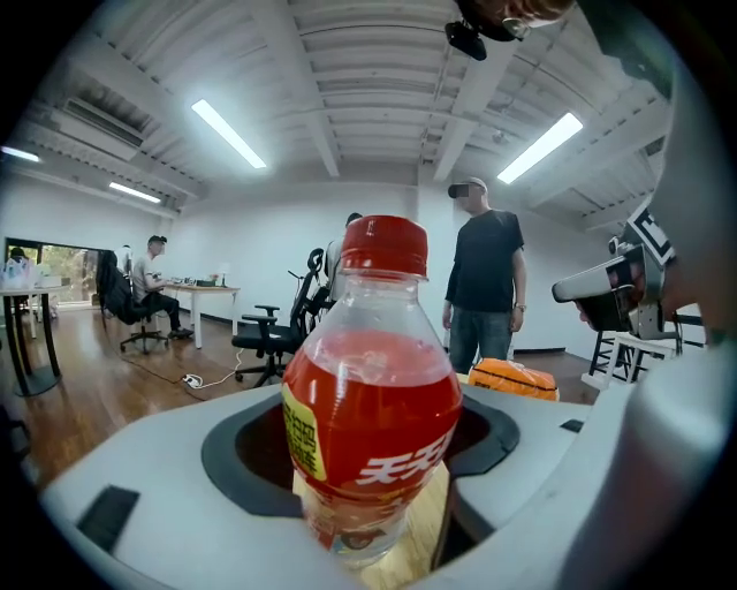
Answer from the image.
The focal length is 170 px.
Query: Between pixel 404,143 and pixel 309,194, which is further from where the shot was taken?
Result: Farther: pixel 309,194
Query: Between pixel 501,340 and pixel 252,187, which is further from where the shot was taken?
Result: Farther: pixel 252,187
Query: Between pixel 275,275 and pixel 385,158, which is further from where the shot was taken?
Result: Farther: pixel 275,275
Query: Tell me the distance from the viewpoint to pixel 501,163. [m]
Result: It's roughly 1.68m from the lens.
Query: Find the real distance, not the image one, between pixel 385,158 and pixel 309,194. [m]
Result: Best guess: 1.26m.
